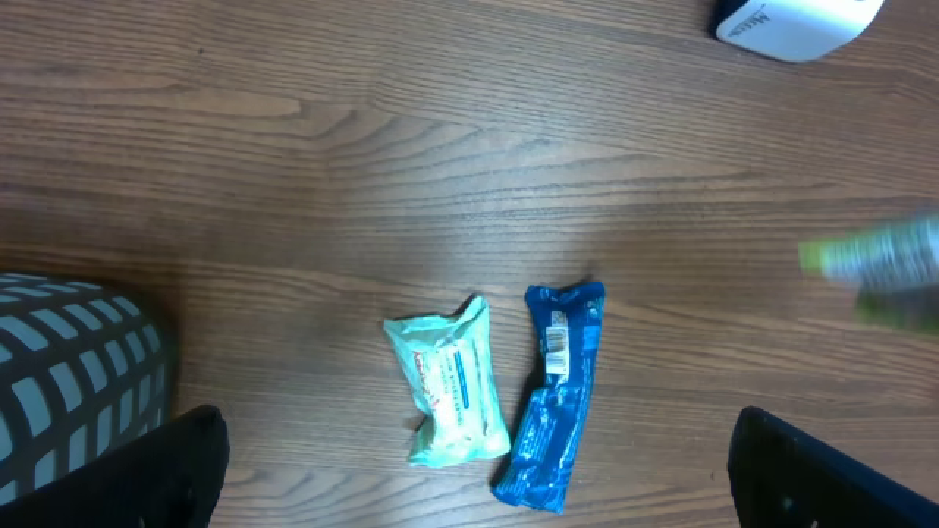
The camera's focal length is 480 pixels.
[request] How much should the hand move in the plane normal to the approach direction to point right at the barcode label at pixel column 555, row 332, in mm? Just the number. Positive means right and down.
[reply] [63, 132]
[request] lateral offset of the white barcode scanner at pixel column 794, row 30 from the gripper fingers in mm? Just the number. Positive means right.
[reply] 232
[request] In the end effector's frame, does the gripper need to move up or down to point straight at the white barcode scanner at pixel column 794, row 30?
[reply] up
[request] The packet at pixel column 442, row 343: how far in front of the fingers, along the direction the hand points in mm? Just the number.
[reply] 217
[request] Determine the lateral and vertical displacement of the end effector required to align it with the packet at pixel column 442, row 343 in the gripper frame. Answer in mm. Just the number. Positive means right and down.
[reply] [-22, 133]
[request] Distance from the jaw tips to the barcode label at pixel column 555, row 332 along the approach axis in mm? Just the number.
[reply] 231
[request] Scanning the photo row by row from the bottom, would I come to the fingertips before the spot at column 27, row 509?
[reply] no
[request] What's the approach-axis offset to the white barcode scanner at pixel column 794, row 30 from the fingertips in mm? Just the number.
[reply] 310
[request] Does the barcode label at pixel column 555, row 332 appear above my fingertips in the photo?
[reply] yes
